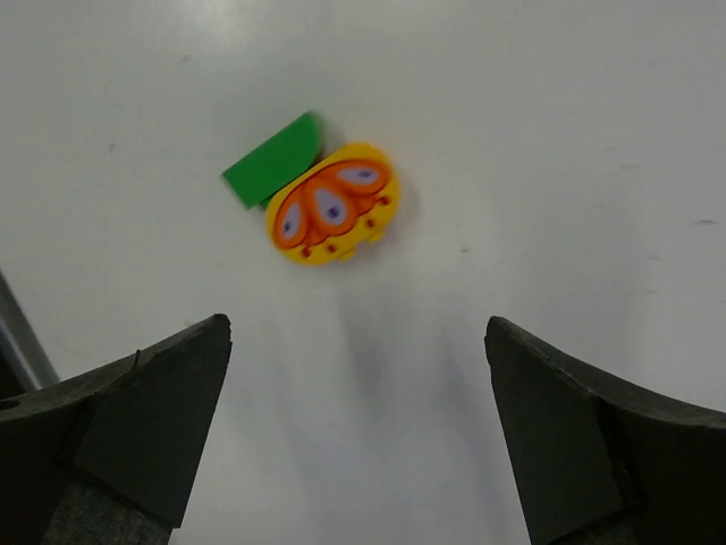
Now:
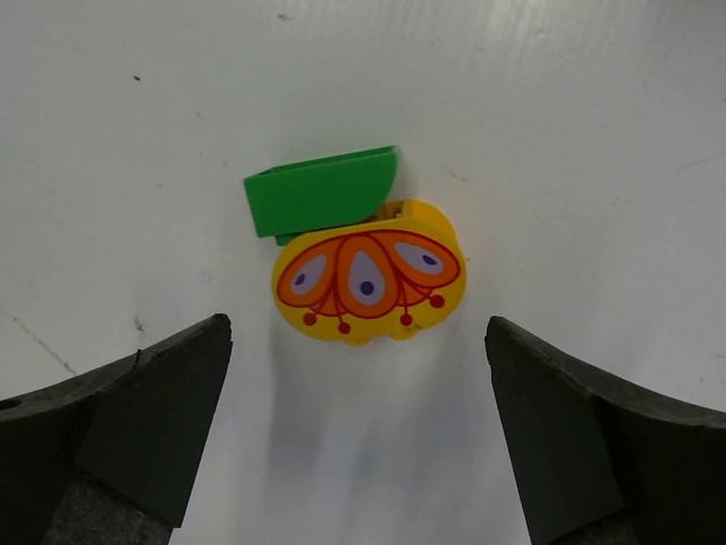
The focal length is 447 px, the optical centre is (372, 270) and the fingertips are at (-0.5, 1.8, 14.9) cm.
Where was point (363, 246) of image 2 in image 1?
[318, 184]
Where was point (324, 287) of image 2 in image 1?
[305, 225]
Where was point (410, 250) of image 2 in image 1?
[349, 173]
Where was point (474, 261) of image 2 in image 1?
[403, 162]
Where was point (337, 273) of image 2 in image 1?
[309, 210]
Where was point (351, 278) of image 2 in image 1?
[320, 210]
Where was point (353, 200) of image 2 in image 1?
[296, 156]
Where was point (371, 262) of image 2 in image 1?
[328, 192]
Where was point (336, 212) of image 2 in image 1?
[289, 169]
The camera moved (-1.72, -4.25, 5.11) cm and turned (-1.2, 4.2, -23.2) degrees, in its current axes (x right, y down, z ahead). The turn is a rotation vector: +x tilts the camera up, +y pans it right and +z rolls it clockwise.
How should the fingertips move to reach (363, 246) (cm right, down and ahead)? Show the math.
In image 1: (318, 184)
Lens distortion: small
Corrected for the turn = (318, 184) rotated by (1.2, -4.2, 23.2) degrees = (326, 153)
Shift in y = 153 - 246 = -93 px
Pixels from centre = 153 - 270 = -117 px
Depth = (focal length * move down - pixels from centre * move ahead) / shift = (447 * (-4.25) - (-117) * 5.11) / (-93) = (-1899.75 - (-597.87)) / (-93) = -1301.88 / (-93) = 14.0 cm
Right of the camera = (x - centre x) * depth / focal length = (363 - 372) * 14.0 / 447 = -0.3 cm
Down from the camera = (y - centre y) * depth / focal length = (246 - 270) * 14.0 / 447 = -0.8 cm
From the fingertips = (right, down, depth) - fingertips = (-0.3, -0.8, 14.0) - (-0.5, 1.8, 14.9) = (0.2, -2.6, -0.9) cm
Would closing now pinch that exact spot? no
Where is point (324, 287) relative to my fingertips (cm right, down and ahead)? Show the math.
In image 1: (305, 225)
Lens distortion: small
Corrected for the turn = (305, 225) rotated by (1.2, -4.2, 23.2) degrees = (297, 185)
Shift in y = 185 - 287 = -102 px
Pixels from centre = 185 - 270 = -85 px
Depth = (focal length * move down - pixels from centre * move ahead) / shift = (447 * (-4.25) - (-85) * 5.11) / (-102) = (-1899.75 - (-434.35)) / (-102) = -1465.4 / (-102) = 14.4 cm
Right of the camera = (x - centre x) * depth / focal length = (324 - 372) * 14.4 / 447 = -1.5 cm
Down from the camera = (y - centre y) * depth / focal length = (287 - 270) * 14.4 / 447 = 0.5 cm
From the fingertips = (right, down, depth) - fingertips = (-1.5, 0.5, 14.4) - (-0.5, 1.8, 14.9) = (-1.0, -1.3, -0.5) cm
Would closing now pinch that exact spot? maybe
